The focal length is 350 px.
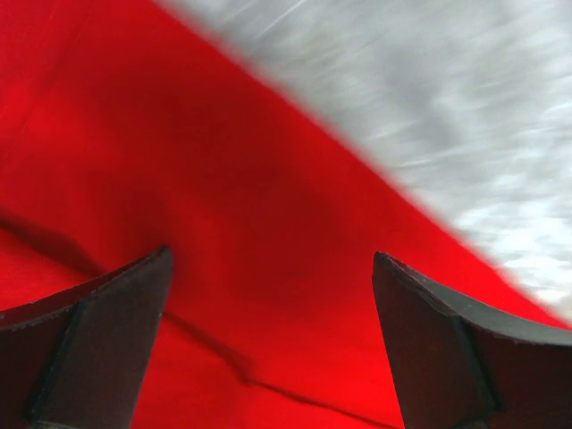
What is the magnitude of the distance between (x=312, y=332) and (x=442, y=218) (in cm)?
9.5

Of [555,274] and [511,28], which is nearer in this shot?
[511,28]

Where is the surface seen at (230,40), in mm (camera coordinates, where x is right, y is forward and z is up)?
(-19, 119, 60)

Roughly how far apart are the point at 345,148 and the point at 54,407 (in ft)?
0.417

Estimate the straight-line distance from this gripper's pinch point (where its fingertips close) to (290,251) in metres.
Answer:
0.019

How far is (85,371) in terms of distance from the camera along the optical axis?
0.087 meters

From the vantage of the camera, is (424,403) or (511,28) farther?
(511,28)

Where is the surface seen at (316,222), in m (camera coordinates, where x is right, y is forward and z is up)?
(0.015, 0.160, -0.002)

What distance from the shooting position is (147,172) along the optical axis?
0.132 m

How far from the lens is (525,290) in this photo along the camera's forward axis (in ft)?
0.766

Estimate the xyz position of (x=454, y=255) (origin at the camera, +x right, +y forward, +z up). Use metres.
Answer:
(0.096, 0.198, -0.022)

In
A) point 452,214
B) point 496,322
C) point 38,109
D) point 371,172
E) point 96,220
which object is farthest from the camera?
point 452,214

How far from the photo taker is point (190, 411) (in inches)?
8.15

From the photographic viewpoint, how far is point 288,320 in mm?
188

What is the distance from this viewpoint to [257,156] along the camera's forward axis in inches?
5.47

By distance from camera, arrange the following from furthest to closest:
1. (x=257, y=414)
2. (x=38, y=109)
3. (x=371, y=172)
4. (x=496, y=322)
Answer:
(x=257, y=414) > (x=371, y=172) > (x=38, y=109) > (x=496, y=322)

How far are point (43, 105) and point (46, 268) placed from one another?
66 millimetres

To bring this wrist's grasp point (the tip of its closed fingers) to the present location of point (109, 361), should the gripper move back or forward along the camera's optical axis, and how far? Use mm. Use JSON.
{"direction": "back", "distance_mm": 51}

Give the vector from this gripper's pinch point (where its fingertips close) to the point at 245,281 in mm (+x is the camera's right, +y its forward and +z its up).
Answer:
(-13, 19, -14)

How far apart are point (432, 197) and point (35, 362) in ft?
0.546

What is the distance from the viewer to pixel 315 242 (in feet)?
0.546

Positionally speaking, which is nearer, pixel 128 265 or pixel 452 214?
pixel 128 265

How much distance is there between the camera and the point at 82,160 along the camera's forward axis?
12.3cm

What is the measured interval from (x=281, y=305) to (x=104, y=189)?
3.97 inches

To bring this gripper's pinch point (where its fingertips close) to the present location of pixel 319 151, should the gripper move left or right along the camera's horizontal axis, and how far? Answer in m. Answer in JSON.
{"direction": "right", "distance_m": 0.020}

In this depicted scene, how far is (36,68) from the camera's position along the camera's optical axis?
0.108 meters

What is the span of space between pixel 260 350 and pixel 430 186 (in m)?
0.125
